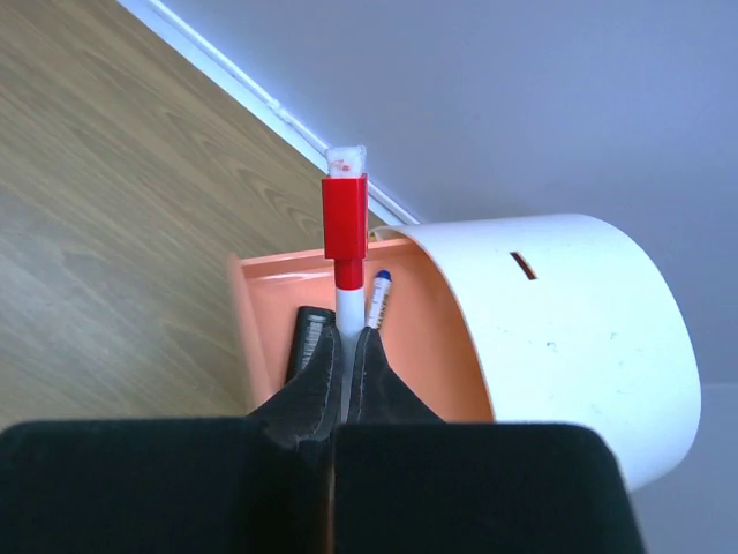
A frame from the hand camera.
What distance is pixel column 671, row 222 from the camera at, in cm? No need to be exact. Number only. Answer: 36
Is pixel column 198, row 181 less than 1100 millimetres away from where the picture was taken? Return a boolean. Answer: True
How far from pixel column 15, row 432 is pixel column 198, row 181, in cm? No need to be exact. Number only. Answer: 46
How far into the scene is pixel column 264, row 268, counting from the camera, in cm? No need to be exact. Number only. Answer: 26
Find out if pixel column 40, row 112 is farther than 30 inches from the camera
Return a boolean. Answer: False
